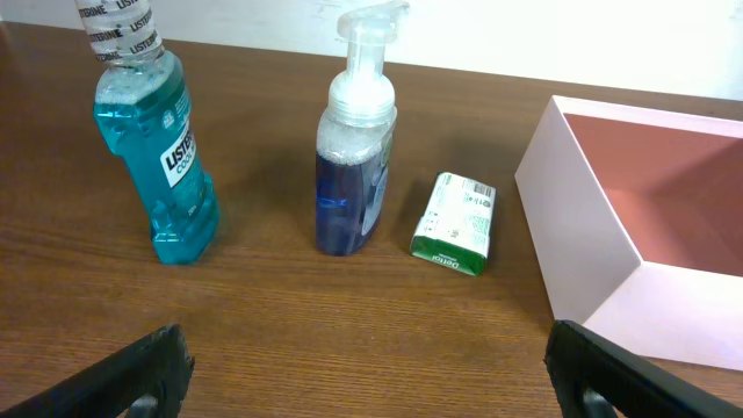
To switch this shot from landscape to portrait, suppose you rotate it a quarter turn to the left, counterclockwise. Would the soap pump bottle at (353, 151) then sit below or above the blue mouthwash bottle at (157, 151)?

above

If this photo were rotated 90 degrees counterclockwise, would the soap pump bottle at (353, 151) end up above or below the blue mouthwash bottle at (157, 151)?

above

